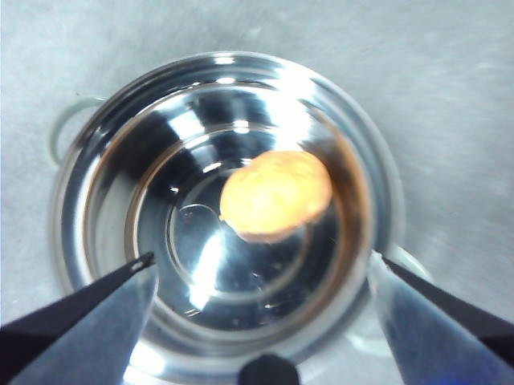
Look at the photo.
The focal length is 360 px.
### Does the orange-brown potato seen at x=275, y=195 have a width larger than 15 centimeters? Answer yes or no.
no

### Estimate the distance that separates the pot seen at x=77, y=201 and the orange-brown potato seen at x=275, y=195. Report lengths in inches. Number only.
5.5

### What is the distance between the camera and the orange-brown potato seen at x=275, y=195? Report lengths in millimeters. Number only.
268

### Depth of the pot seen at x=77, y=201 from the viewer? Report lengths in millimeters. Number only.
256

